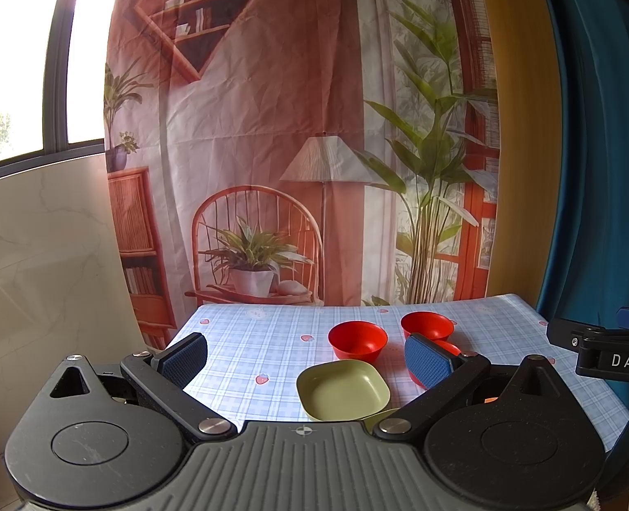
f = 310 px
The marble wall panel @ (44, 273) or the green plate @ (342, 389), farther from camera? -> The marble wall panel.
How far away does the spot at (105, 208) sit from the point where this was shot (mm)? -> 972 millimeters.
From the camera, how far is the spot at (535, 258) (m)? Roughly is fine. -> 0.82 meters.
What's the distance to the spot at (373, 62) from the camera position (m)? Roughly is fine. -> 0.68 meters.
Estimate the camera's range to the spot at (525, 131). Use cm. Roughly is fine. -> 70 centimeters.
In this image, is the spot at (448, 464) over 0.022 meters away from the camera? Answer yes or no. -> Yes.
